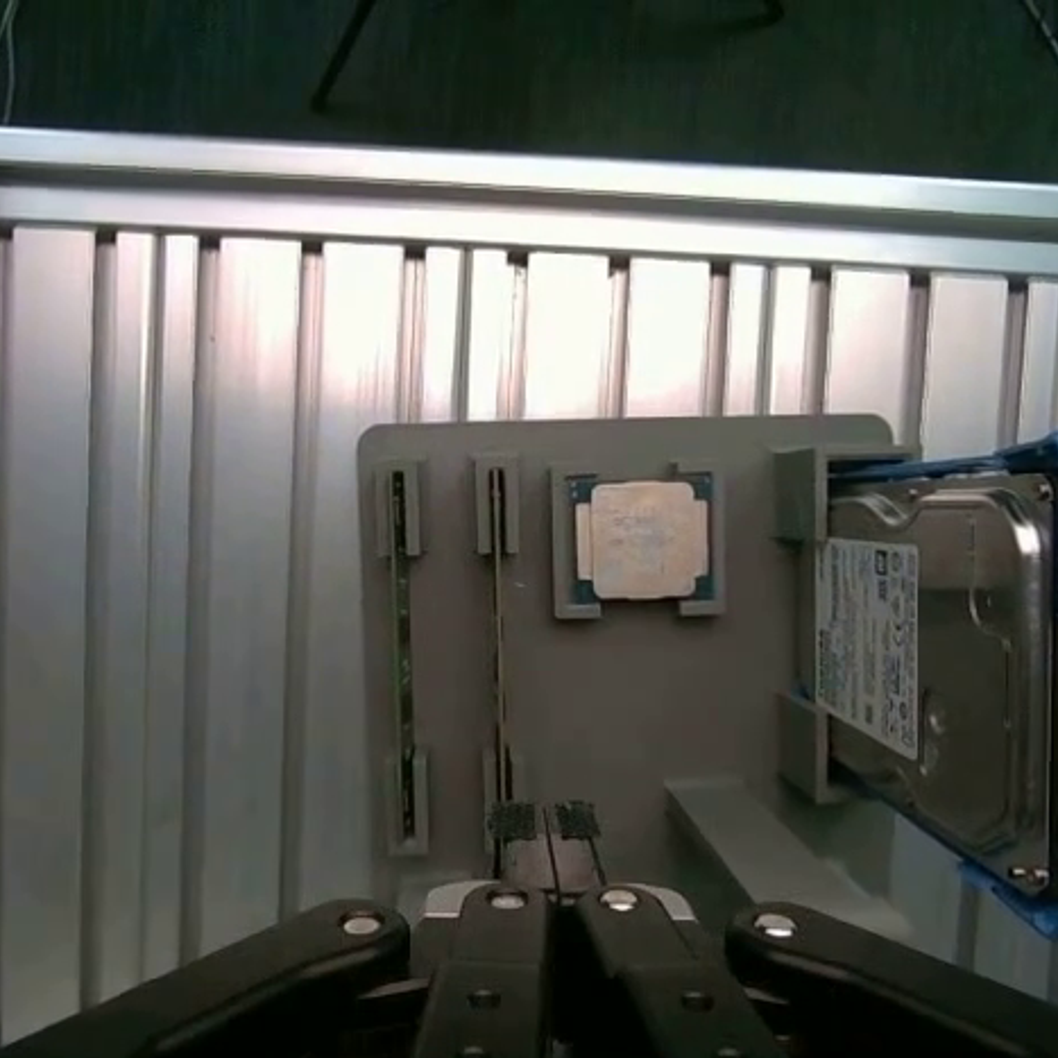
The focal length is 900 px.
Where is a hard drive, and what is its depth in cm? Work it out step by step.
Position in the image: (968, 701)
Opposite edges: (973, 476), (973, 859)
Apparent size = 859 - 476 = 383 px
Real size ≈ 9.9 cm
Distance = focal length × real size / apparent size = 900 × 9.9 / 383 = 23.3 cm
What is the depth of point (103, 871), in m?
0.355
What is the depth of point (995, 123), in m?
1.180
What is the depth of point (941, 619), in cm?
23.9
